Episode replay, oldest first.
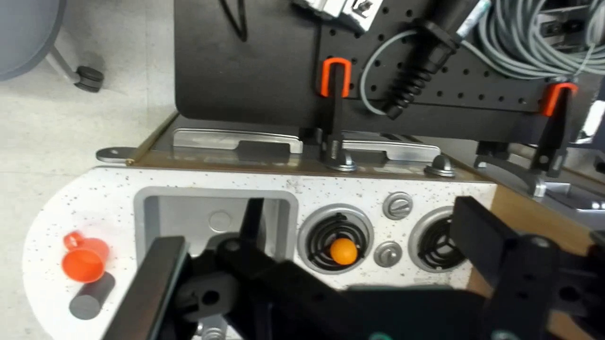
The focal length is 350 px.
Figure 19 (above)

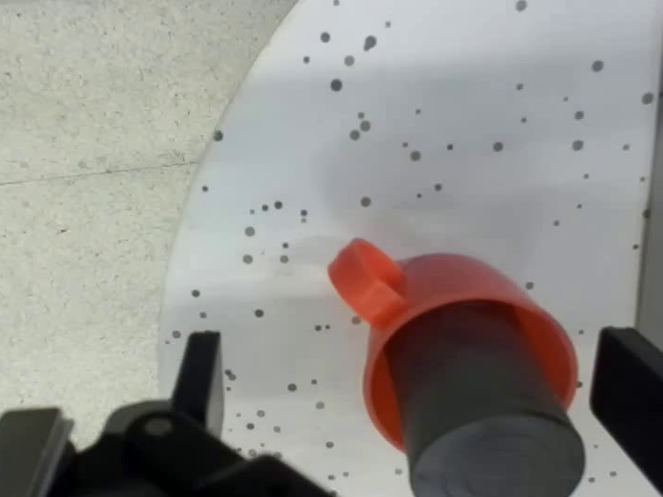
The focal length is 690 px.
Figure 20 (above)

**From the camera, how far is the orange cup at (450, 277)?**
19.6 cm.

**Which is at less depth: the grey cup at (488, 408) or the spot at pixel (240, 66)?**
The grey cup at (488, 408).

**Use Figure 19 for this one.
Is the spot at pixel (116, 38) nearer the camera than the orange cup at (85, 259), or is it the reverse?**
The orange cup at (85, 259).

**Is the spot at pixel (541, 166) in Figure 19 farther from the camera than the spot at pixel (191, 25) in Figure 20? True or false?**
False.

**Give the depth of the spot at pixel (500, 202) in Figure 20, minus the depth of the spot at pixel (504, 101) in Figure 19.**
-17.2 cm.

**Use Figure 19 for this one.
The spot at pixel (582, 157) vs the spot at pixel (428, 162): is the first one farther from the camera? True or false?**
True.

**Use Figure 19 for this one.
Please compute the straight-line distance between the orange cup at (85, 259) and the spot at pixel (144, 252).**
7.8 cm.

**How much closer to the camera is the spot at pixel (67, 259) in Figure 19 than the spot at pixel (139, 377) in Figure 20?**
42.1 cm.

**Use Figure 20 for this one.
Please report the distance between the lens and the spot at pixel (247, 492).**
8.8 cm.

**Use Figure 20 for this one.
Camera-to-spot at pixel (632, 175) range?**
21.0 cm.

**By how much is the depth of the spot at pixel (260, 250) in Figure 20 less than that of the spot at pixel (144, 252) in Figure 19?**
32.2 cm.

